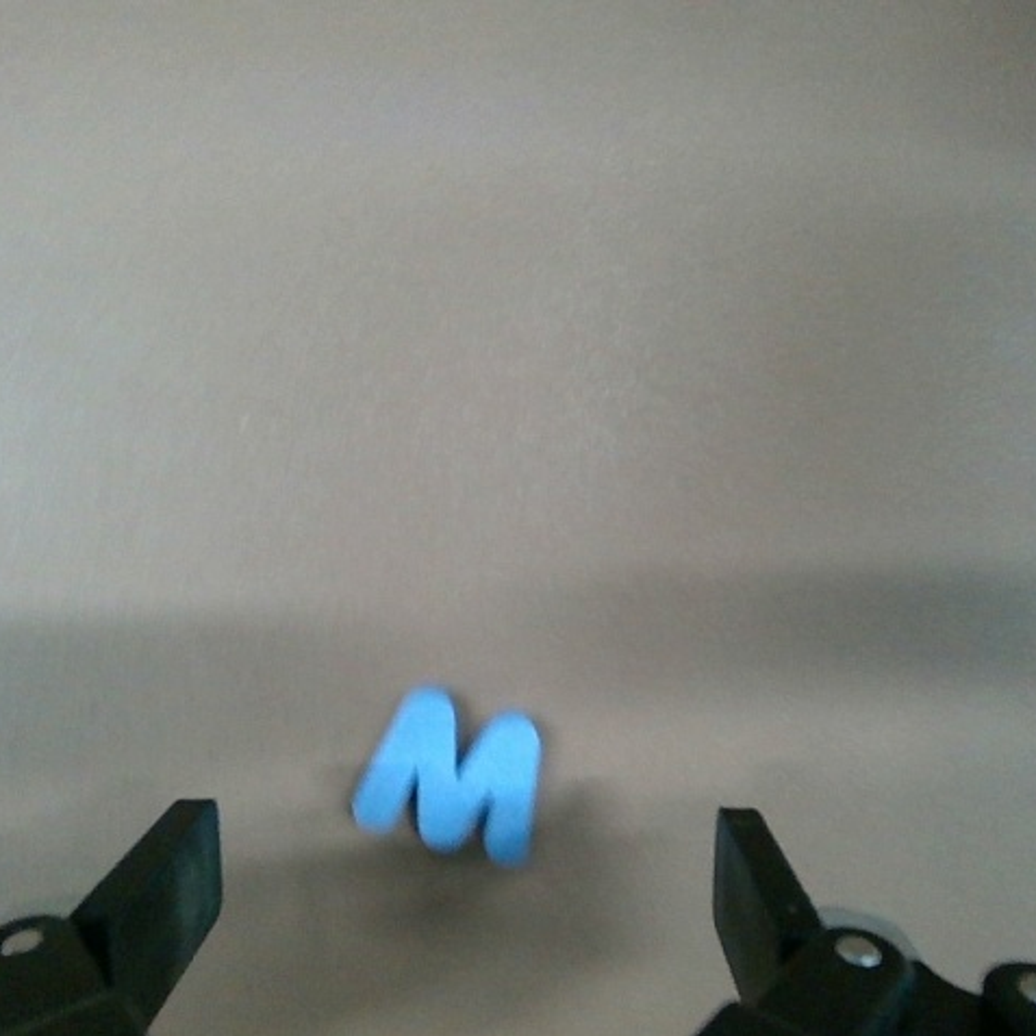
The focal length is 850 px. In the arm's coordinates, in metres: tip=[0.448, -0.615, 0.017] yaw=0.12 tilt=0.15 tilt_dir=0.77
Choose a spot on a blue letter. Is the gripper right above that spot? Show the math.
Blue letter: at (415, 759)
Spot straight below the gripper: (464, 819)
Offset right in the image: about -0.010 m
Offset up in the image: about 0.014 m
Image right, in the arm's axes = (cos(yaw), sin(yaw)) = (cos(0.12), sin(0.12)) = (0.993, 0.120)
Image up, in the arm's axes = (-sin(yaw), cos(yaw)) = (-0.120, 0.993)
Move = offset right * image right + offset up * image up = -0.010 * (0.993, 0.120) + 0.014 * (-0.120, 0.993) = (-0.012, 0.013) m
Goal = tip + move = (0.448, -0.615) + (-0.012, 0.013) = (0.436, -0.602) m
Distance to move = sqrt((-0.012)^2 + 0.013^2) = 0.018 m
Lined up (within 0.02 m)? 0.018 < 0.02, so yes
